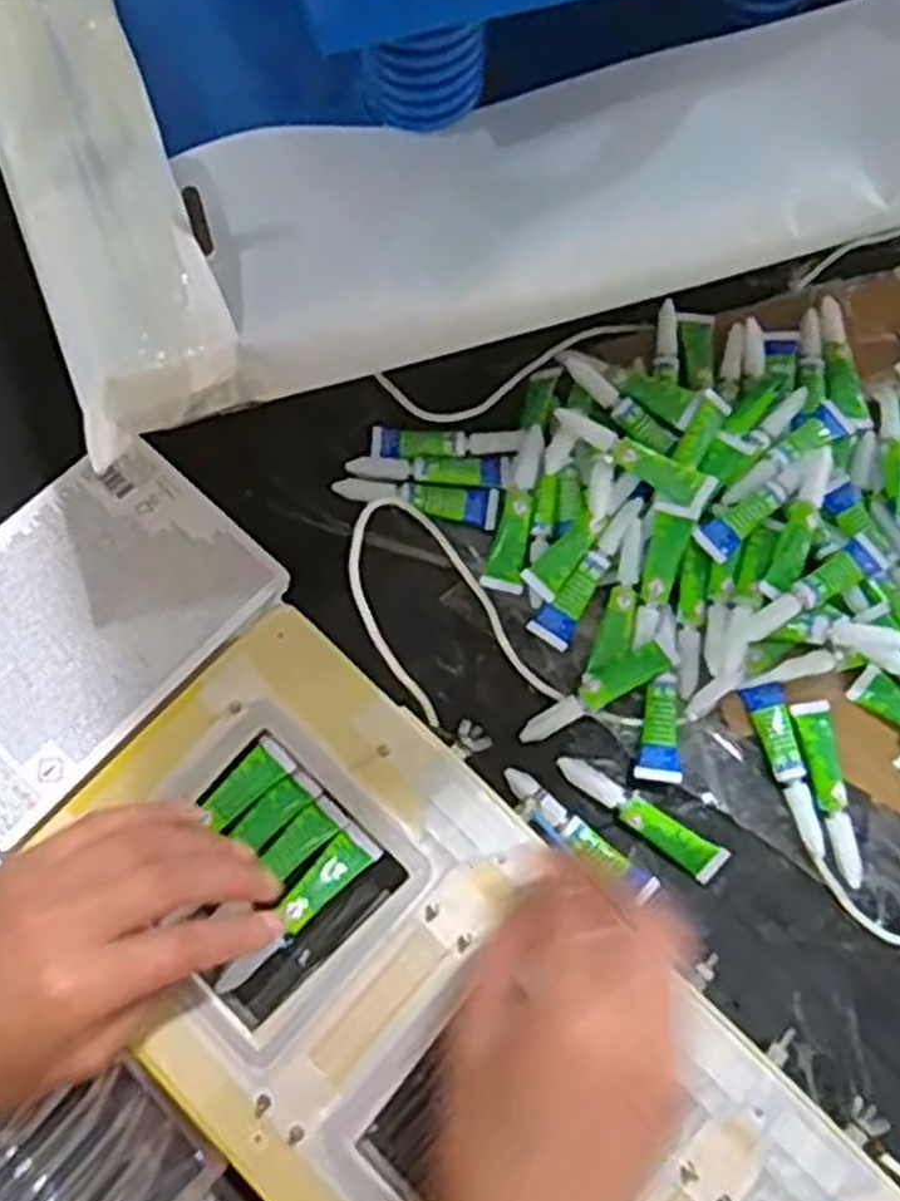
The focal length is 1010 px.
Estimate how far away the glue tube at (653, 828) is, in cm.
46.0
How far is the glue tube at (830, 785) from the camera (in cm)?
46.4
